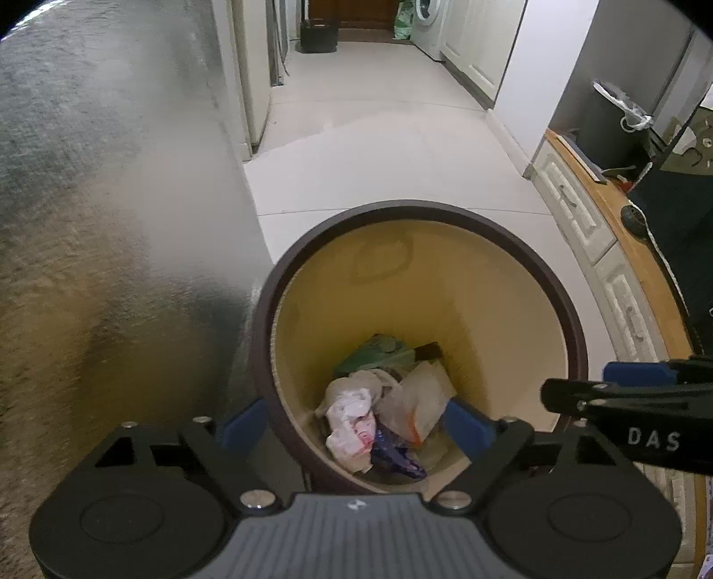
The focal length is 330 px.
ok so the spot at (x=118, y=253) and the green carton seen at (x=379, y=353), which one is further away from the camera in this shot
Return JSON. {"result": "green carton seen at (x=379, y=353)"}
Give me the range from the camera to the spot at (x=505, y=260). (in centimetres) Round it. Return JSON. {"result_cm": 28}
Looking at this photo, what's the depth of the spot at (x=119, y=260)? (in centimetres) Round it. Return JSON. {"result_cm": 15}
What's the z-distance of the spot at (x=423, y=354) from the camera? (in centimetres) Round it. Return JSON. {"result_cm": 45}
